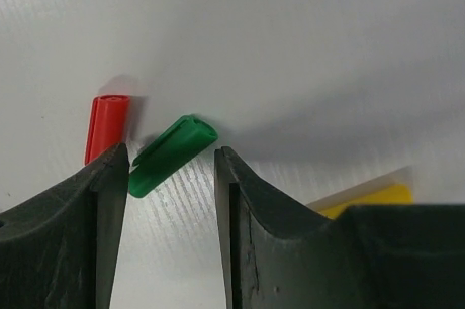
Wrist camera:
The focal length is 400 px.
**Along the gripper's pointing direction, how far is the fingertip plane from the red cap seen at x=108, y=121?**
0.9cm

**Gripper needs to go left or right to reach the red cap seen at x=108, y=121?**
left

